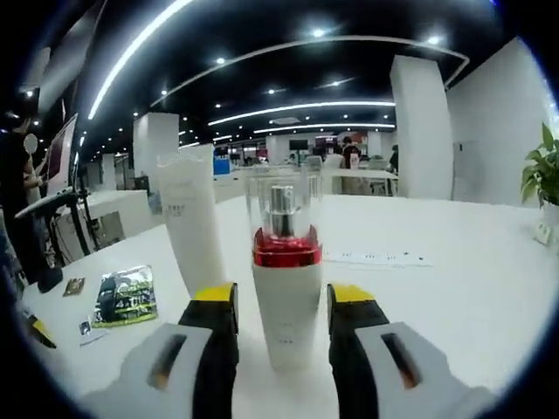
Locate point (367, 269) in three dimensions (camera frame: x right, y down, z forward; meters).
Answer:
(0.133, 0.103, 0.260)

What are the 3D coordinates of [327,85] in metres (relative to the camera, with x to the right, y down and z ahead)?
(0.952, -2.580, 3.349)

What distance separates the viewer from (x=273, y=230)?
0.301ft

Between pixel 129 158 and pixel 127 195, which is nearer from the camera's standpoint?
pixel 127 195

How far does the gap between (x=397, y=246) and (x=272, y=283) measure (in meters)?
0.330

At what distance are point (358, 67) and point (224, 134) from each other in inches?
163.10

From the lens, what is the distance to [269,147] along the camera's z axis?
5017 millimetres

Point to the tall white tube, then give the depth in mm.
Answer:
(194, 227), 120 mm

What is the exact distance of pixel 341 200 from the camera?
2.455 ft

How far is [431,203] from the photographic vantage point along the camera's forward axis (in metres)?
0.590

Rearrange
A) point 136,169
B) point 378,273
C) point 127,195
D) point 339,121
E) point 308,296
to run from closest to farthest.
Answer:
point 308,296 < point 378,273 < point 127,195 < point 136,169 < point 339,121

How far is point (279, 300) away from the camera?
89 mm

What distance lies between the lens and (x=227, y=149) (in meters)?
5.056

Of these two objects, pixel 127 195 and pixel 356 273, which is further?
pixel 127 195

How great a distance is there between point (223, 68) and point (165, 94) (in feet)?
4.894

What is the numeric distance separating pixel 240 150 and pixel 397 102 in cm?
417.2

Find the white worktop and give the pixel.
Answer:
(454, 288)

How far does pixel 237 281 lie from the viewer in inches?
10.00

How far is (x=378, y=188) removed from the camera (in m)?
3.370
